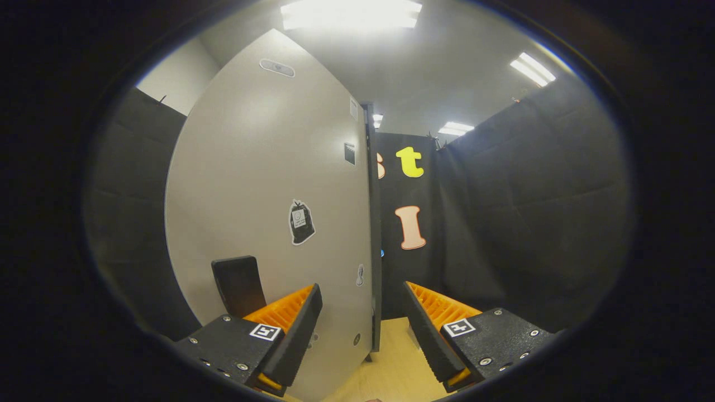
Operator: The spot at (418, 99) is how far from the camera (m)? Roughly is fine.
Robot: 2.12
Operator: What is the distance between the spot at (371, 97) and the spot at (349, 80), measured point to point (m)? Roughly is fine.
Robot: 0.49
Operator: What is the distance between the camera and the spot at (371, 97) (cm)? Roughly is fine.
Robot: 216
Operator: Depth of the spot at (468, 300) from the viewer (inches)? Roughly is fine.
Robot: 32
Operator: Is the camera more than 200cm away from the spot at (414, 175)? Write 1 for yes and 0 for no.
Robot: 0
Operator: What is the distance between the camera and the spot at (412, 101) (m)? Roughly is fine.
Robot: 2.19
